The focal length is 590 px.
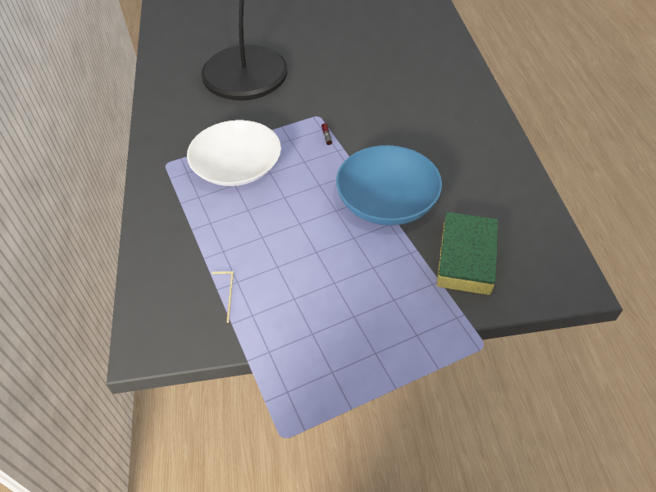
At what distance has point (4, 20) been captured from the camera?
102.2cm

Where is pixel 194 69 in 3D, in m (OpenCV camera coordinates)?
(-0.248, -0.329, 1.092)

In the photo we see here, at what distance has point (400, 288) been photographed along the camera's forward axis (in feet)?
2.536

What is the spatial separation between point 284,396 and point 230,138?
0.449 m

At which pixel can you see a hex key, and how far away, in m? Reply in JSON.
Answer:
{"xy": [230, 291], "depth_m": 0.771}

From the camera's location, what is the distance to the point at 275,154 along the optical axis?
0.906 metres

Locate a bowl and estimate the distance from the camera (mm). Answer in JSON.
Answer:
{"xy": [234, 152], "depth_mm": 939}

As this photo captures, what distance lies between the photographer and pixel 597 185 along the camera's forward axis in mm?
1953

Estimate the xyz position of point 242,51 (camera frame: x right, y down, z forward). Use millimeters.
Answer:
(-151, -343, 1033)

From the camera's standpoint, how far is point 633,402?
1.477m

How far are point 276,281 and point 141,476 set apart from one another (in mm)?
865

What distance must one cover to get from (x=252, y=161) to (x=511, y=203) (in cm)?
40.0

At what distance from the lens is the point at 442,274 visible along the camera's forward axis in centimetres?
74.9

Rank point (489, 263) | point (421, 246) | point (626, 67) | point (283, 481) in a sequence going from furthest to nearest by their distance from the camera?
point (626, 67)
point (283, 481)
point (421, 246)
point (489, 263)

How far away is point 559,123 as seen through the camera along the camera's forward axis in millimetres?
2155

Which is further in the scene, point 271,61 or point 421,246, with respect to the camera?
point 271,61

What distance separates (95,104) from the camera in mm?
1512

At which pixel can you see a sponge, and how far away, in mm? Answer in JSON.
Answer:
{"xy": [468, 253], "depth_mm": 768}

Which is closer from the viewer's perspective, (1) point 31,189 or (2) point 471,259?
(2) point 471,259

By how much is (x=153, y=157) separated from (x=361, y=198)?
34.4 cm
